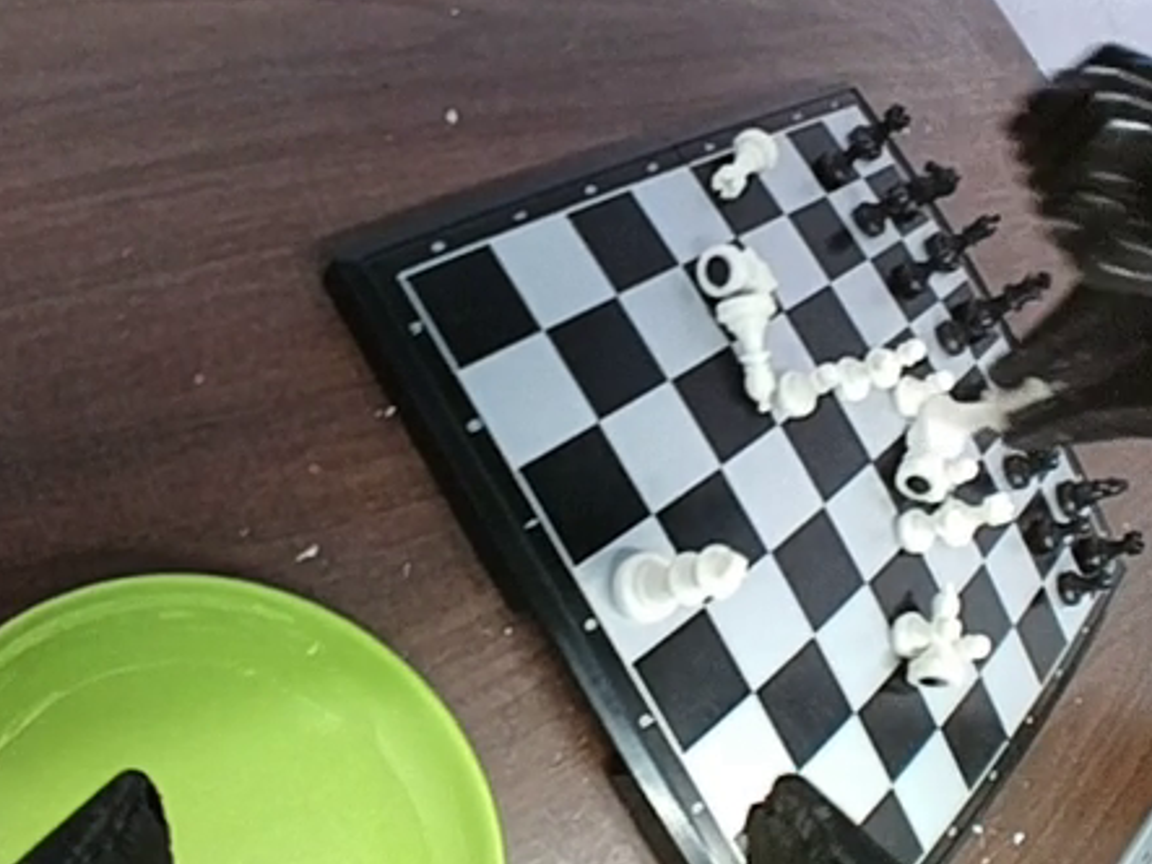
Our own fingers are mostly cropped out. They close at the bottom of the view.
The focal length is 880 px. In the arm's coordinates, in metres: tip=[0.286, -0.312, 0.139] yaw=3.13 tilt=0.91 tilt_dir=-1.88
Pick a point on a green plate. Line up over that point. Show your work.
Green plate: at (334, 818)
Spot straight below the gripper: (287, 784)
Error right in the image ≈ 0.012 m
Error up in the image ≈ -0.008 m
Image right, in the arm's axes = (cos(yaw), sin(yaw)) = (cos(3.13), sin(3.13)) = (-1.000, 0.012)
Image up, in the arm's axes = (-sin(yaw), cos(yaw)) = (-0.012, -1.000)
Move = error right × image right + error up × image up = 0.012 × (-1.000, 0.012) + (-0.008) × (-0.012, -1.000) = (-0.012, 0.008) m
Goal = tip + move = (0.286, -0.312) + (-0.012, 0.008) = (0.274, -0.304) m
Distance to move = √((-0.012)² + 0.008²) = 0.014 m
Lined up to begin with (within 0.02 m)? 0.014 < 0.02, so yes
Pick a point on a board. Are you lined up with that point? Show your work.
Board: at (529, 316)
Spot straight below the gripper: (287, 784)
Error right in the image ≈ 0.060 m
Error up in the image ≈ 0.134 m
Image right, in the arm's axes = (cos(yaw), sin(yaw)) = (cos(3.13), sin(3.13)) = (-1.000, 0.012)
Image up, in the arm's axes = (-sin(yaw), cos(yaw)) = (-0.012, -1.000)
Move = error right × image right + error up × image up = 0.060 × (-1.000, 0.012) + 0.134 × (-0.012, -1.000) = (-0.062, -0.133) m
Goal = tip + move = (0.286, -0.312) + (-0.062, -0.133) = (0.224, -0.445) m
Distance to move = √((-0.062)² + (-0.133)²) = 0.147 m
Lined up (within 0.02 m)? 0.147 ≥ 0.02, so no
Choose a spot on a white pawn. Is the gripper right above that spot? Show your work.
White pawn: at (755, 147)
Spot straight below the gripper: (287, 784)
Error right in the image ≈ 0.151 m
Error up in the image ≈ 0.215 m
Image right, in the arm's axes = (cos(yaw), sin(yaw)) = (cos(3.13), sin(3.13)) = (-1.000, 0.012)
Image up, in the arm's axes = (-sin(yaw), cos(yaw)) = (-0.012, -1.000)
Move = error right × image right + error up × image up = 0.151 × (-1.000, 0.012) + 0.215 × (-0.012, -1.000) = (-0.154, -0.213) m
Goal = tip + move = (0.286, -0.312) + (-0.154, -0.213) = (0.132, -0.525) m
Distance to move = √((-0.154)² + (-0.213)²) = 0.263 m
Lined up (within 0.02 m)? 0.263 ≥ 0.02, so no
